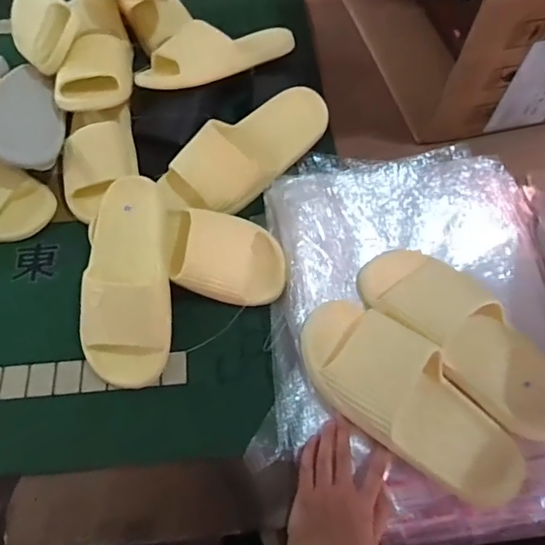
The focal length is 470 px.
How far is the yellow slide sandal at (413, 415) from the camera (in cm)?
51.6
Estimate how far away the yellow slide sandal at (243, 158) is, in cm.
66.4
